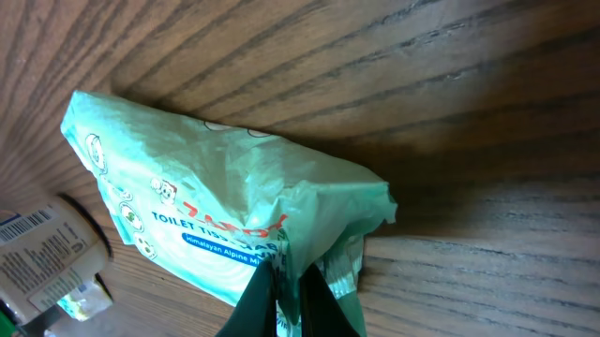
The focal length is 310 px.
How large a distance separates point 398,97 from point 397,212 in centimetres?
3.3

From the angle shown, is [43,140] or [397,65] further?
[43,140]

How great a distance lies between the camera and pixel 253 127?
10.0 cm

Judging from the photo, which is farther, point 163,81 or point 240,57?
point 163,81

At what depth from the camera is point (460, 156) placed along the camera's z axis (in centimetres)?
7.2

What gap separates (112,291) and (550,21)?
0.345m

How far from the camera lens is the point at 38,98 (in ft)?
0.553

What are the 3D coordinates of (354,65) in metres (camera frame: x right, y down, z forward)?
(0.014, -0.025, 0.074)

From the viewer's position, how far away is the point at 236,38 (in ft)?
0.286

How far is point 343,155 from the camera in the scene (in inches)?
3.45

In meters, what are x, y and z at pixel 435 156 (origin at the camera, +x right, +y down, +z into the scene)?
(0.034, -0.003, 0.075)

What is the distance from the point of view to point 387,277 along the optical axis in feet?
0.331

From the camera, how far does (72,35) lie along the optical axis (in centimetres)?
12.5

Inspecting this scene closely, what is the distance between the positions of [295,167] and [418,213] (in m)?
0.037

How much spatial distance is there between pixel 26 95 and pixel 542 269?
247mm

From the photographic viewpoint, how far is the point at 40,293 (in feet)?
0.619

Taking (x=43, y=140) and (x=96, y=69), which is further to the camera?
(x=43, y=140)
